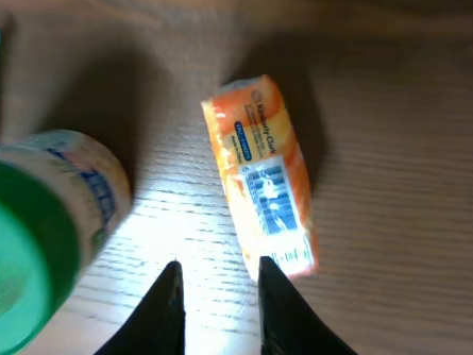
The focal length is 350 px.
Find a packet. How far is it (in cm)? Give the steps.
Pixel: (253, 140)
Edges: (237, 82), (292, 275)
Apparent size = sqrt((292 - 237)^2 + (275 - 82)^2) = 201 px
Physical size: about 7.4 cm
Depth = focal length * physical size / apparent size = 350 * 7.4 / 201 = 12.9 cm
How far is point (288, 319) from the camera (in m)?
0.062
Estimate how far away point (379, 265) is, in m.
0.183
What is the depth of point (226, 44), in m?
0.160
